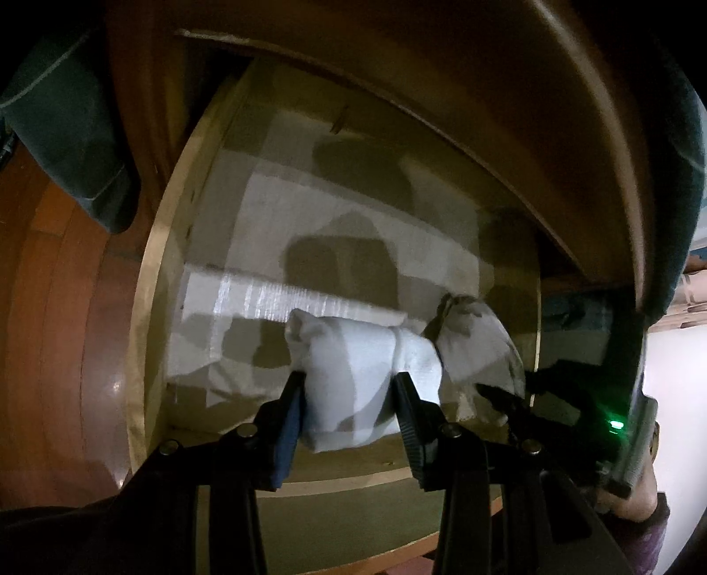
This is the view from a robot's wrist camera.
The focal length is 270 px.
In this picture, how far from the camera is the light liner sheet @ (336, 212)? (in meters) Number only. 0.213
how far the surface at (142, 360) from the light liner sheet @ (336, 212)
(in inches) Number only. 7.0
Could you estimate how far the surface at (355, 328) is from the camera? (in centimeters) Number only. 11.9
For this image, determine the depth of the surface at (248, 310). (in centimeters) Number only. 17.6
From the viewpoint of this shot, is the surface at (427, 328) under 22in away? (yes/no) yes
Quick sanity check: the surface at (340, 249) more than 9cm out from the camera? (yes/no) yes
